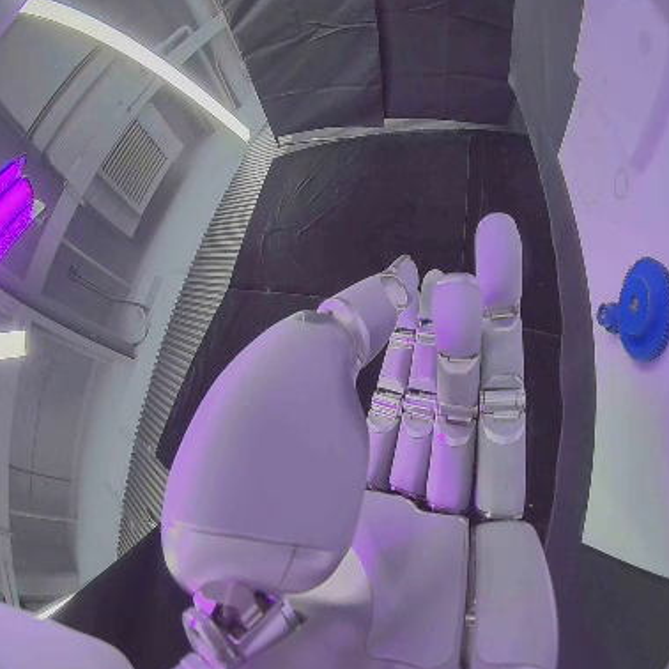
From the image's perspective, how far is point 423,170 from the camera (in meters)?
0.903

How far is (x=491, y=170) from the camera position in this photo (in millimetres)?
787

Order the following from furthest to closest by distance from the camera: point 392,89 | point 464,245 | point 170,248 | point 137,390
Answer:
point 170,248 > point 137,390 > point 392,89 > point 464,245

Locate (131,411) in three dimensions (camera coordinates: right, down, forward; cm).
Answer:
(-122.1, 35.1, 111.6)

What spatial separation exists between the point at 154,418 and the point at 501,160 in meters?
1.931

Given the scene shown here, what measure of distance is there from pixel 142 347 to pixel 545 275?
2.046 metres

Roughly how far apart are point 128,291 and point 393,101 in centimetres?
203.6

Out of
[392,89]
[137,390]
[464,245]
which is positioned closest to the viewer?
[464,245]

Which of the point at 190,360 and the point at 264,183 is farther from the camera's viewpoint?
the point at 264,183

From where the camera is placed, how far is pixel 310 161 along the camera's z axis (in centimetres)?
120.4

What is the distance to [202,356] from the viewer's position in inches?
40.48

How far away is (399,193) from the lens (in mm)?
909

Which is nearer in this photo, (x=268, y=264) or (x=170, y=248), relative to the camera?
(x=268, y=264)

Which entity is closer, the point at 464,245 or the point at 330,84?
the point at 464,245

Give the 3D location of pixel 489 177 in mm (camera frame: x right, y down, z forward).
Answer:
(621, -519, 781)

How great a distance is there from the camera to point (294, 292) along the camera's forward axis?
944 mm

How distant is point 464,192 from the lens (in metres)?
0.803

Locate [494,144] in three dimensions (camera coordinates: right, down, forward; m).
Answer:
(0.715, -0.703, 0.821)

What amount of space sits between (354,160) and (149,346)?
144.4 centimetres

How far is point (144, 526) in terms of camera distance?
0.844 m

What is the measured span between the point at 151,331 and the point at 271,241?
3.054ft

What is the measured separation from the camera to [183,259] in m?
1.379

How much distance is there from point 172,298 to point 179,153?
120.3 centimetres
